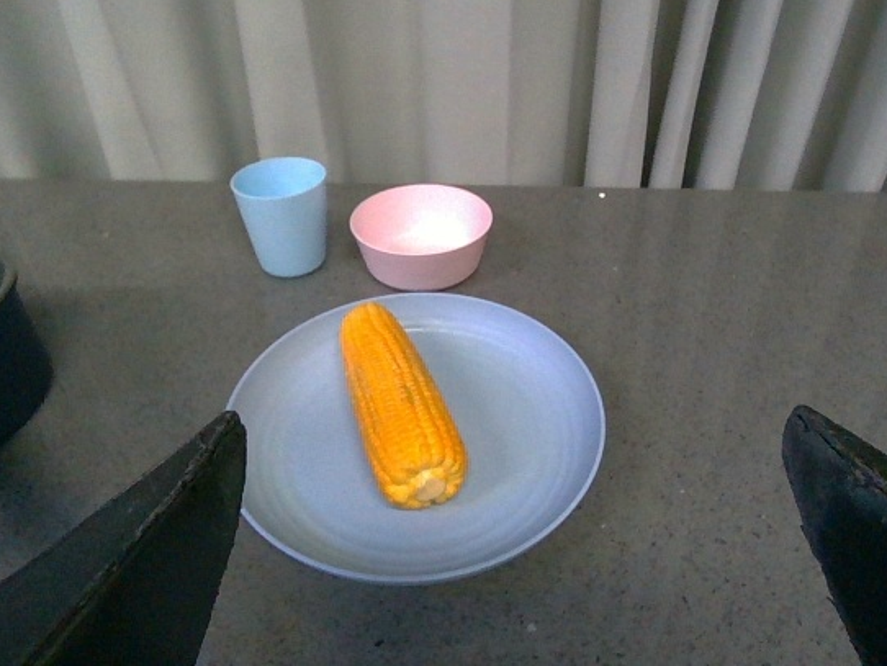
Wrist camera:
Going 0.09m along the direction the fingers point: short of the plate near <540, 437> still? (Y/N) Y
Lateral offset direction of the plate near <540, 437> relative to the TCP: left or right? Easy: right.
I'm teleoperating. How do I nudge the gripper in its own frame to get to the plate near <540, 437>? Move the gripper 0.041m to the right, 0.212m down and 0.221m forward.
